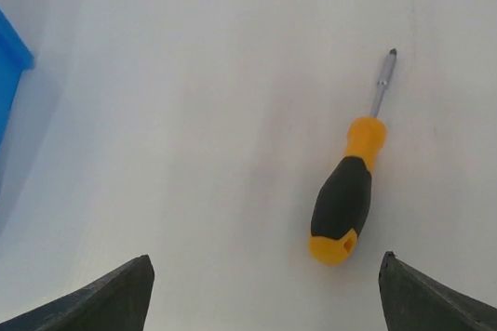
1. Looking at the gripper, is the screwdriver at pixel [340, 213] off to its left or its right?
right
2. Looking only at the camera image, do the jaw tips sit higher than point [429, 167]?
no
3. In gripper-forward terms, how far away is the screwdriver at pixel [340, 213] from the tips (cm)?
7
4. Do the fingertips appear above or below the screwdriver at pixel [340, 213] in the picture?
below
